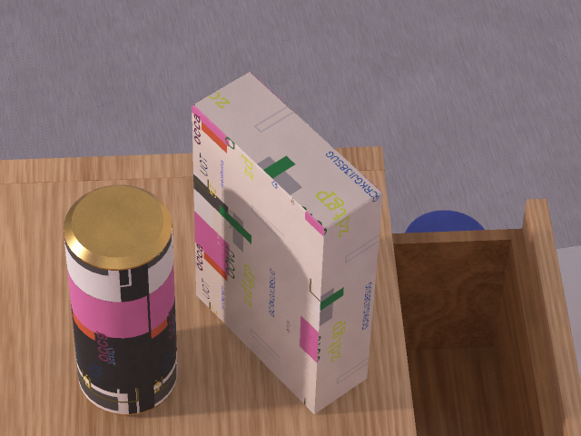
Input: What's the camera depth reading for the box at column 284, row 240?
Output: 1.04 meters
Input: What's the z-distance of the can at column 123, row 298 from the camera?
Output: 1.03 meters
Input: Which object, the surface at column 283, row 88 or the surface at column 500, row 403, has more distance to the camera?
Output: the surface at column 283, row 88
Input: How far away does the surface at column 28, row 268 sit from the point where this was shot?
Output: 1.18 meters
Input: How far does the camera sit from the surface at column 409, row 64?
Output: 2.66 meters
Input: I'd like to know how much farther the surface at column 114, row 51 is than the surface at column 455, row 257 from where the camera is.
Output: 1.40 meters
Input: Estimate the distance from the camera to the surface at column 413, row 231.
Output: 1.50 meters
